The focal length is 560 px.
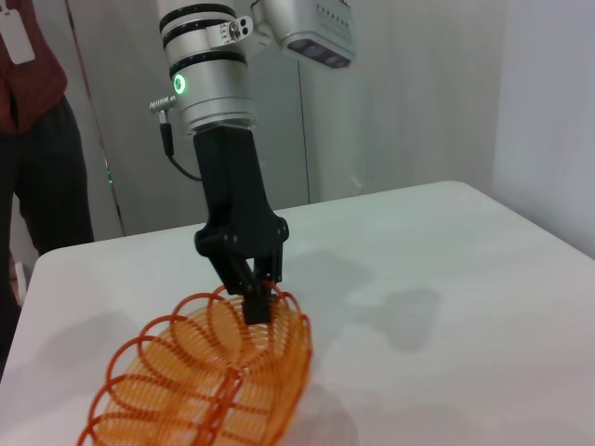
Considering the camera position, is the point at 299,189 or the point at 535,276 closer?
the point at 535,276

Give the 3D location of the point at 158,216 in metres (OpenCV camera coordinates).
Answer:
(-0.554, -0.030, 2.154)

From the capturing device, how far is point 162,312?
1.912 ft

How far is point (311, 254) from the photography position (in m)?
0.683

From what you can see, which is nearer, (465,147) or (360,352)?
(360,352)

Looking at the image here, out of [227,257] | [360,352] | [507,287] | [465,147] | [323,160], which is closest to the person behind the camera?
[227,257]

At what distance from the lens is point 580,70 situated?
25.07 inches

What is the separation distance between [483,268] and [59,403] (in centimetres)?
44.7

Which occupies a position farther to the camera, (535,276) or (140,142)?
(140,142)

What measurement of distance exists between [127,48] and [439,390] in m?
1.727

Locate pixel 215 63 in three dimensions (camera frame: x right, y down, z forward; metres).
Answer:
(-0.060, -0.110, 0.386)

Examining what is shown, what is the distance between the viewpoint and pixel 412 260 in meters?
0.658

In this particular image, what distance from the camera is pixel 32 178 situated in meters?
1.254

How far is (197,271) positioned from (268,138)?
150.2cm

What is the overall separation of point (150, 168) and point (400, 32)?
1148mm

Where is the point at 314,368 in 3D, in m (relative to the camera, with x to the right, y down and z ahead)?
(0.010, 0.126, 0.494)

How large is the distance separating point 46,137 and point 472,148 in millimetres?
885

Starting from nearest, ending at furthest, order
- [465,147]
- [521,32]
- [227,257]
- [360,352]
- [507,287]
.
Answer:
[227,257] → [360,352] → [507,287] → [521,32] → [465,147]

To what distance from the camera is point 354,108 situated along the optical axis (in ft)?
5.219

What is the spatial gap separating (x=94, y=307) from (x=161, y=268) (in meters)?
0.094

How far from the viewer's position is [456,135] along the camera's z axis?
1.089m

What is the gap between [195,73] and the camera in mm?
386

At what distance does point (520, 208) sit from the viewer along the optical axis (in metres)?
0.788
